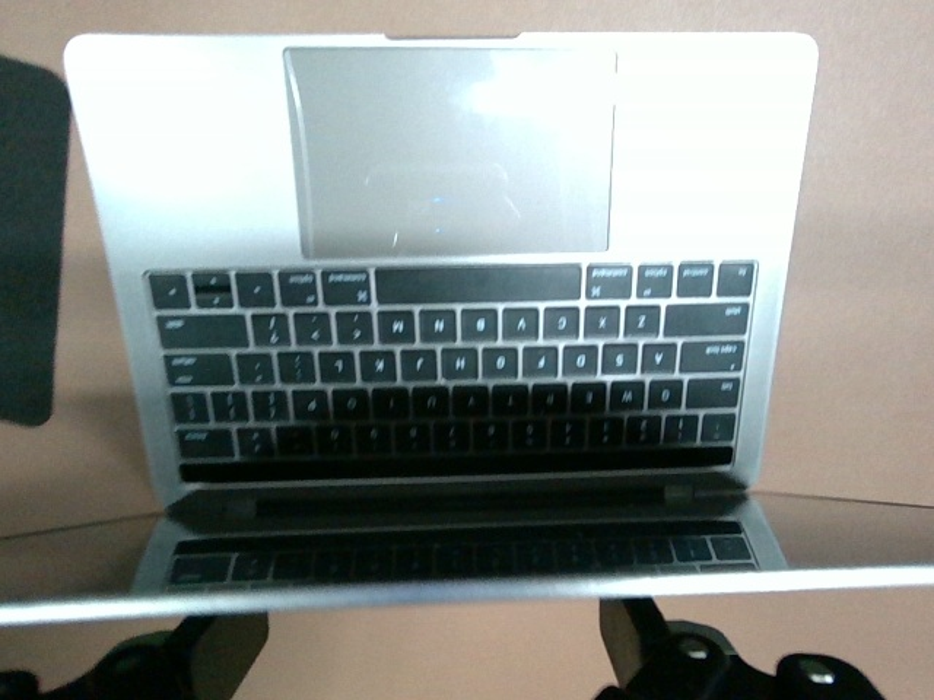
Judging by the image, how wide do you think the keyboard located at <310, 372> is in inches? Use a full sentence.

The true width of the keyboard located at <310, 372> is 4.0 inches.

